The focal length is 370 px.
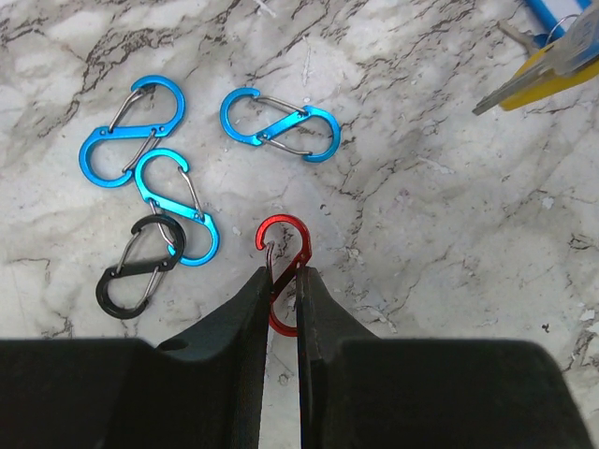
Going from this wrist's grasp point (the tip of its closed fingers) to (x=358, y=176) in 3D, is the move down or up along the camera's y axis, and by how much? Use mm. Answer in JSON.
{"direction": "up", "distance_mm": 43}

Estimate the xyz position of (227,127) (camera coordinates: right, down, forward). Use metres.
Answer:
(-0.031, -0.042, 0.149)

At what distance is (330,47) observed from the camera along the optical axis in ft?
0.51

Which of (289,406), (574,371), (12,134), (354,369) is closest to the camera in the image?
(354,369)

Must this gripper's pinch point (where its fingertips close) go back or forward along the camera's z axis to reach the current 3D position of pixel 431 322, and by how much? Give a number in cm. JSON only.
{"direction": "forward", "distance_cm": 3.2}

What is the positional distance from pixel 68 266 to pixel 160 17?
0.359 ft

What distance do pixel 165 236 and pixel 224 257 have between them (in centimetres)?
2.6

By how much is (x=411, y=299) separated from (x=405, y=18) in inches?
5.05

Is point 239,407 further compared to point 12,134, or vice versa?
point 12,134

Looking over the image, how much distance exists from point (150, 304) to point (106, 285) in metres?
0.02

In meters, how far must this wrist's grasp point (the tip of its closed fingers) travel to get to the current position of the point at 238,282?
0.03

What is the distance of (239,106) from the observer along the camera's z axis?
0.15 metres

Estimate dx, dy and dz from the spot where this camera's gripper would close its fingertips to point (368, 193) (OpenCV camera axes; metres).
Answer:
(0.037, -0.035, 0.018)

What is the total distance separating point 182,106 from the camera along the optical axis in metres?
0.15

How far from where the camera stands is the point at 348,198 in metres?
0.17

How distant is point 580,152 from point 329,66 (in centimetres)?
13.2

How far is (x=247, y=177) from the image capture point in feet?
0.52

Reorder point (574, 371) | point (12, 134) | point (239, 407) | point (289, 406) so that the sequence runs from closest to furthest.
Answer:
point (239, 407) < point (12, 134) < point (289, 406) < point (574, 371)

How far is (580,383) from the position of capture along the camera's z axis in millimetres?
199

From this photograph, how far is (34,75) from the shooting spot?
0.468ft

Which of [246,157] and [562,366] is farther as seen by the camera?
[562,366]

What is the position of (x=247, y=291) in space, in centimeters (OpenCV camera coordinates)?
(-1.7, 1.9, 11.2)

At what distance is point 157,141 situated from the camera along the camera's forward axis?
5.94 inches

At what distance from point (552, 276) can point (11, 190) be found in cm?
25.3

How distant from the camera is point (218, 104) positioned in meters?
0.15

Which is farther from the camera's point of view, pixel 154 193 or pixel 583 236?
pixel 583 236

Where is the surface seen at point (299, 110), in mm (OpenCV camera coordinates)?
(-1, -49, 152)
